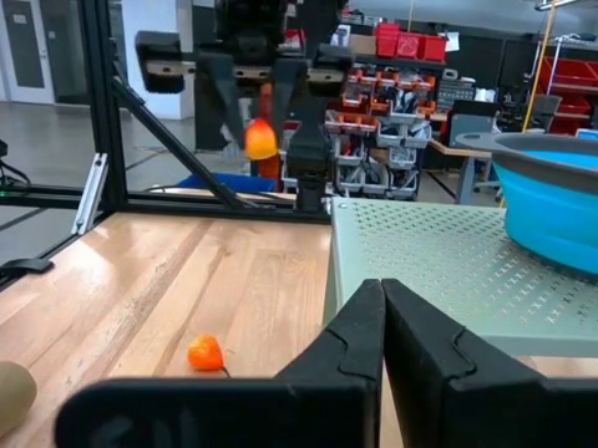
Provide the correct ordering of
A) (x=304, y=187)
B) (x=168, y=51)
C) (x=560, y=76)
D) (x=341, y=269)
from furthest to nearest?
(x=560, y=76), (x=304, y=187), (x=168, y=51), (x=341, y=269)

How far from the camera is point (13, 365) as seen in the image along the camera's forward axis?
0.33 meters

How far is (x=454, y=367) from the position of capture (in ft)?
0.19

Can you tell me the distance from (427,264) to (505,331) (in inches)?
3.14

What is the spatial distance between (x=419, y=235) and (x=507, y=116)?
3546 mm

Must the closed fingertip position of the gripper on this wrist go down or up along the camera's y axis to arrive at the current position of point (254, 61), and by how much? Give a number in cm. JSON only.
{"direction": "up", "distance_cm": 16.3}

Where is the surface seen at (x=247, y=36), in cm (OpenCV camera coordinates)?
(-4.4, -16.2, 35.2)

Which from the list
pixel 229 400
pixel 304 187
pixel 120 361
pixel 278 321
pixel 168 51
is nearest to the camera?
pixel 229 400

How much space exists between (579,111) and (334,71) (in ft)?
13.35

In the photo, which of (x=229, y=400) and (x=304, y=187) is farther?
(x=304, y=187)

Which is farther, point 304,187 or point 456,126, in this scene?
point 456,126

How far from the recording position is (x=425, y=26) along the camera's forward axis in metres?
4.55

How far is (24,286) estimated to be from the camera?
524 millimetres

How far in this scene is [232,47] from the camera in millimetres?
352

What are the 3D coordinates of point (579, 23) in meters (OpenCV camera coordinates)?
(3.344, -2.403, 4.446)

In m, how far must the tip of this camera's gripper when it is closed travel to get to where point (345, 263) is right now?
0.17

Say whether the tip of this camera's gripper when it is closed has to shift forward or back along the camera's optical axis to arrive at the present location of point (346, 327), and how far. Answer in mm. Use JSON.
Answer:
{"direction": "back", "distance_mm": 33}

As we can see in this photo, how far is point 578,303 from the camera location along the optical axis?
231mm

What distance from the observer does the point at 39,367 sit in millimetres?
391

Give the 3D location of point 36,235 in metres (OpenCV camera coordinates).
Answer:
(-1.687, 0.077, 2.762)

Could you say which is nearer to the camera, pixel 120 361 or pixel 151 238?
pixel 120 361

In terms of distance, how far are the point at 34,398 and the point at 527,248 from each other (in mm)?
403

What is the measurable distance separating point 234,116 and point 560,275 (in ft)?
0.90

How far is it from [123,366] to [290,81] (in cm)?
30.5

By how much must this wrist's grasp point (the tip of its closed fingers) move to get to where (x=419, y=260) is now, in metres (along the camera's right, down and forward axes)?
(0.065, 0.007, 0.173)

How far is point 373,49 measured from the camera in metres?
2.18

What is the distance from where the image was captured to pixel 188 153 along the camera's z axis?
2.438ft
